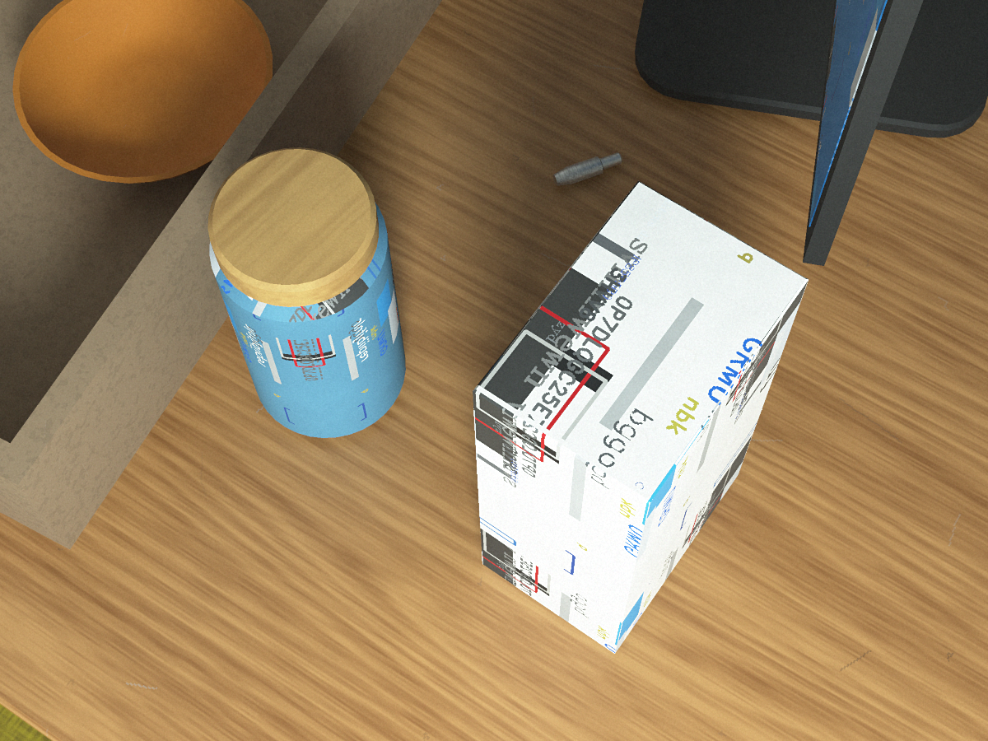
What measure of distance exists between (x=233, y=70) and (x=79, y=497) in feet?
0.749

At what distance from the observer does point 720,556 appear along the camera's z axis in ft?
2.099

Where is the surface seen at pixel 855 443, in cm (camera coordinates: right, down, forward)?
(15.6, 3.2, 66.1)

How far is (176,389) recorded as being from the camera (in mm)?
674

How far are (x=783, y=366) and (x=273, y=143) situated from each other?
24.4 centimetres

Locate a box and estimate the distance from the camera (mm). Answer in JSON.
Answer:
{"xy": [626, 410], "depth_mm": 478}

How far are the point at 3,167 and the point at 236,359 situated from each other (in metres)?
0.154

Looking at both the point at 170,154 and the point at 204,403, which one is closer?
the point at 204,403

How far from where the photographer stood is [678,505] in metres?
0.533

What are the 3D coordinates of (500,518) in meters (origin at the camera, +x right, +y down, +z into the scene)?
(0.003, 0.055, 0.571)

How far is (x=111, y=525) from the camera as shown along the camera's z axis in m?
0.649

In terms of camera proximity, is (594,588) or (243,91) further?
(243,91)

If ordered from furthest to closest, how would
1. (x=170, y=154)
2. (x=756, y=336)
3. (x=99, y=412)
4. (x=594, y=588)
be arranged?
(x=170, y=154)
(x=99, y=412)
(x=594, y=588)
(x=756, y=336)

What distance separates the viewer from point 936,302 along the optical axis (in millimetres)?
690

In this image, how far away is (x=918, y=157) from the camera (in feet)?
2.375

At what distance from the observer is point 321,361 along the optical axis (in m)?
0.591

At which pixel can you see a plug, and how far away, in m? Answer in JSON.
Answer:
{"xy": [585, 169], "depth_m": 0.714}

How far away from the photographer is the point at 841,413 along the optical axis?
26.27 inches

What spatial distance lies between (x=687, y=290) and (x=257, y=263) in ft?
0.515
